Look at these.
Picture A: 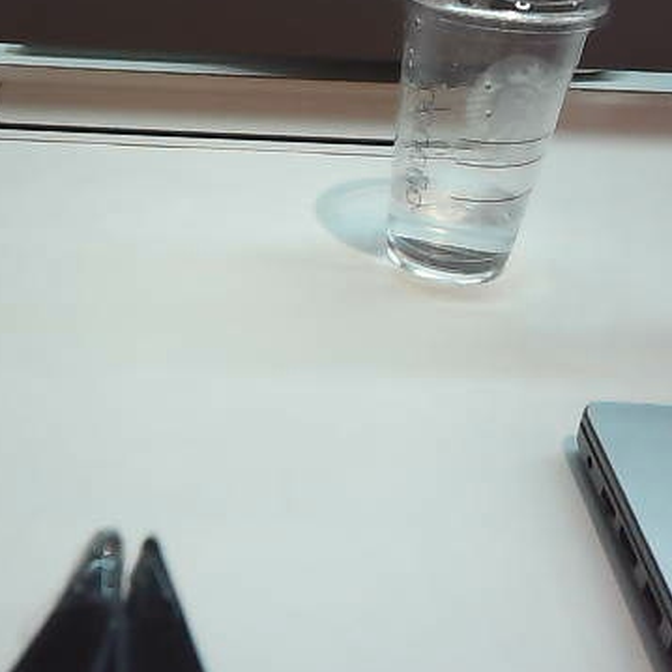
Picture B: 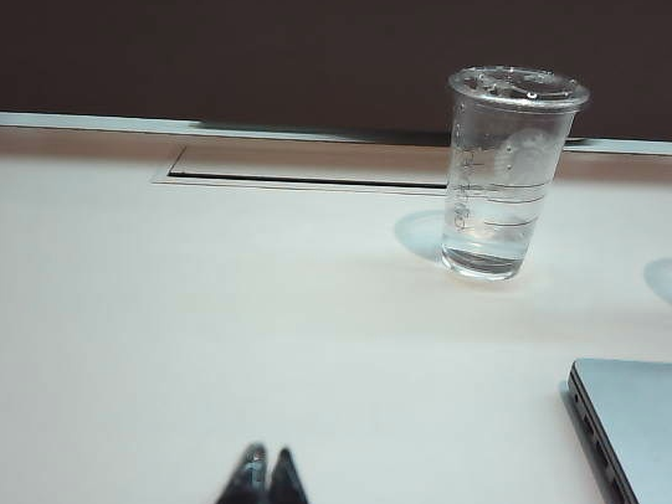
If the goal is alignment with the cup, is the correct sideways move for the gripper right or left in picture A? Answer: right
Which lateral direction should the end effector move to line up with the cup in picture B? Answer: right
